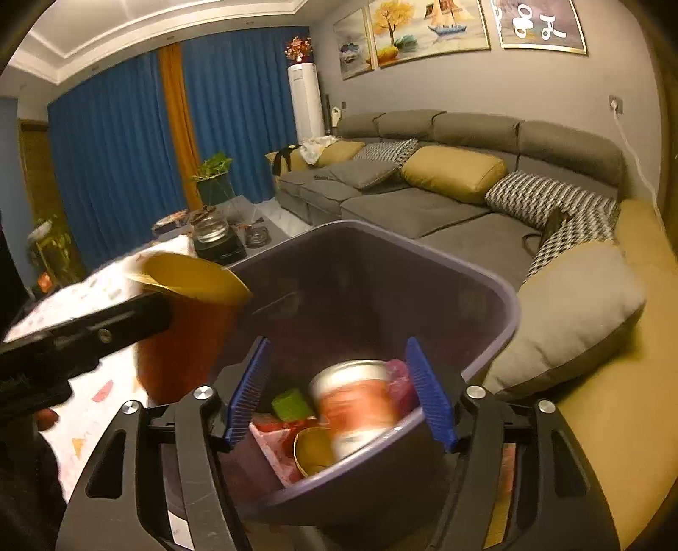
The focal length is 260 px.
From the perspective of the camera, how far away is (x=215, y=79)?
2.218 metres

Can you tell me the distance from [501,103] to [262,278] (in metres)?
1.819

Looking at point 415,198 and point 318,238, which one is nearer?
point 318,238

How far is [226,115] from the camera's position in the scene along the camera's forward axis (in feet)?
8.229

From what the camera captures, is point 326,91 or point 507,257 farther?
point 326,91

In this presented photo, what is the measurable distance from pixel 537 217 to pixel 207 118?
3.293 metres

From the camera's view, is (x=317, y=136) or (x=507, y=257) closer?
(x=507, y=257)

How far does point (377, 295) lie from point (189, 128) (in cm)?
326.9

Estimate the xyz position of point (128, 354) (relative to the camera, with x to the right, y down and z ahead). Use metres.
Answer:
(-0.249, 0.092, 0.228)

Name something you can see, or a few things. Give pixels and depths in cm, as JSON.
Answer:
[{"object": "white-and-orange can", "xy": [360, 407], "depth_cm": 18.3}, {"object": "small gold-rimmed red cup", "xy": [313, 449], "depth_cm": 21.1}]

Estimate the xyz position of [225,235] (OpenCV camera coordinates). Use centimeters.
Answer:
(-42.5, -15.7, 91.9)

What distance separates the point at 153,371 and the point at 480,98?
202.2cm

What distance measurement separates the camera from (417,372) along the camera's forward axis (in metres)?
0.097

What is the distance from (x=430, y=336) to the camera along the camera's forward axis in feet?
0.717

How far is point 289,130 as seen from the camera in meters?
2.988

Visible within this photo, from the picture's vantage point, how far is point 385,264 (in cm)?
24.7

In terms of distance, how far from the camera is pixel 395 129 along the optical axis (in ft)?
6.077

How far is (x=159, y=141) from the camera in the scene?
222.4 cm
